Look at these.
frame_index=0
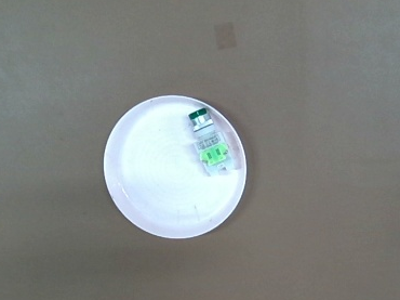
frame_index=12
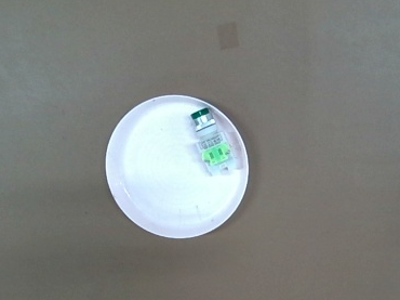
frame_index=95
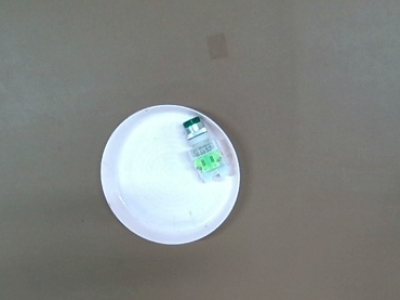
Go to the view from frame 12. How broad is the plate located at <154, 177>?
18.7 centimeters
